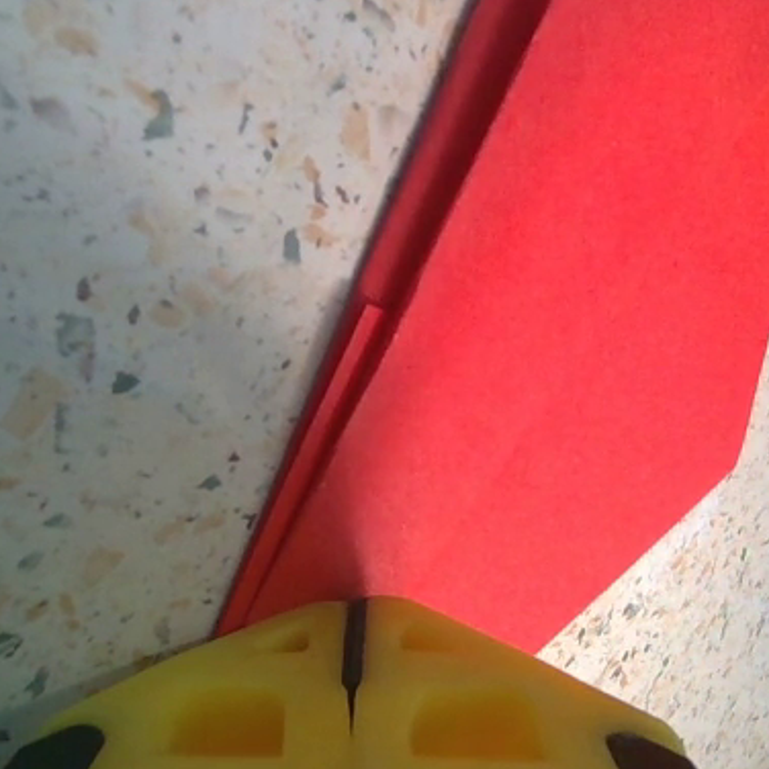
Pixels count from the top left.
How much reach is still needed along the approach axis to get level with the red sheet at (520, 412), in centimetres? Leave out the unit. 2.0
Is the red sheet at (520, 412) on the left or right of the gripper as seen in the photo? right
